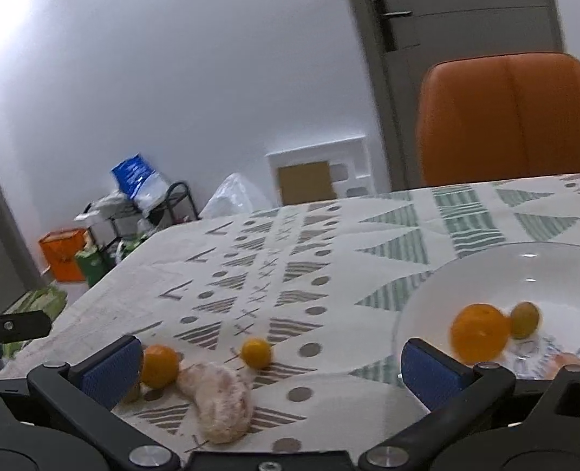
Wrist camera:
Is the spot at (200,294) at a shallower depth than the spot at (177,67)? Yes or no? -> Yes
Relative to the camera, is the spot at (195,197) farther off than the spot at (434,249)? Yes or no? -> Yes
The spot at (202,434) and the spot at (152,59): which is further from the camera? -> spot at (152,59)
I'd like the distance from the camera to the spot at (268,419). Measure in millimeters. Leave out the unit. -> 255
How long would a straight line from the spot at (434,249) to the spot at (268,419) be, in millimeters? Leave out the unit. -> 238
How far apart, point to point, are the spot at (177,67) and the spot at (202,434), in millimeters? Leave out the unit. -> 1835
